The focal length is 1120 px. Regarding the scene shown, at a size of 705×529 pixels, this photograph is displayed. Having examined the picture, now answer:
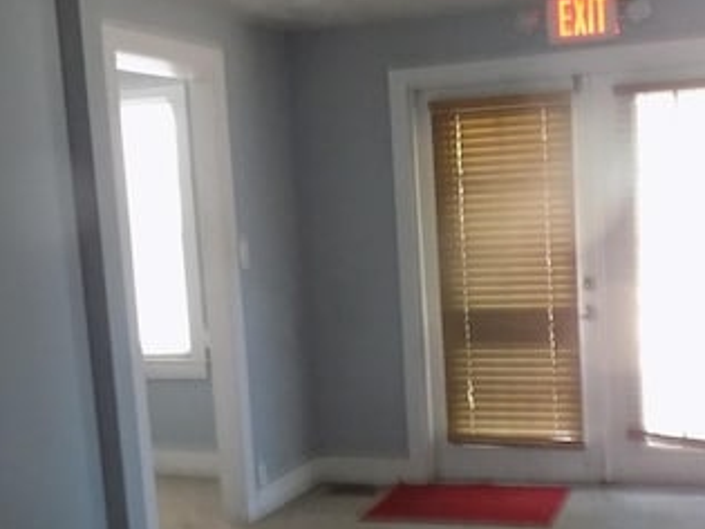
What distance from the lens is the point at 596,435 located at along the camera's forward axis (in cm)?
539

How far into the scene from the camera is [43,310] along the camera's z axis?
3.91 meters

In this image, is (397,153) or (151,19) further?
(397,153)

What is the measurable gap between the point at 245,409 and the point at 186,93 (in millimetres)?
1510

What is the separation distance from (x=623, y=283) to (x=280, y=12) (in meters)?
2.01

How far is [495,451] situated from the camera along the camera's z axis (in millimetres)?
5568

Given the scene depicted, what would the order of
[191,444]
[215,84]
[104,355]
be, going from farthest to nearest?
1. [191,444]
2. [215,84]
3. [104,355]

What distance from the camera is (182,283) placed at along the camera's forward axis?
6054 millimetres

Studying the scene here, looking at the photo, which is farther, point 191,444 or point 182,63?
point 191,444

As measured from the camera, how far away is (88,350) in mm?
4139

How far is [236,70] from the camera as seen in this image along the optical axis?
520cm

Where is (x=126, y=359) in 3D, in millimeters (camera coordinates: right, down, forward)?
(-852, 360, 4218)

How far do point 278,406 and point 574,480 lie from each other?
149cm

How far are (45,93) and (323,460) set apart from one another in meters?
2.59

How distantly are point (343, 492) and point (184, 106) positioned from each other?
7.00 feet

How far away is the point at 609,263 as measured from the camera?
5.32 meters

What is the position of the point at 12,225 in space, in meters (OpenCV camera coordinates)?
(-1.14, -0.13, 3.80)

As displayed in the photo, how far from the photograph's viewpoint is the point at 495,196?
5.48m

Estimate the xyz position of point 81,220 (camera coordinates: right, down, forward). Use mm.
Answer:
(-987, -156, 4120)

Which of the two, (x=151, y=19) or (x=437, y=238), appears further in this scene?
(x=437, y=238)

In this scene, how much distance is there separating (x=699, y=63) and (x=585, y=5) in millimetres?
619

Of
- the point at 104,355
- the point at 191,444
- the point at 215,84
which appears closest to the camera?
the point at 104,355

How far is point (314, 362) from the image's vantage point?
5.81 m
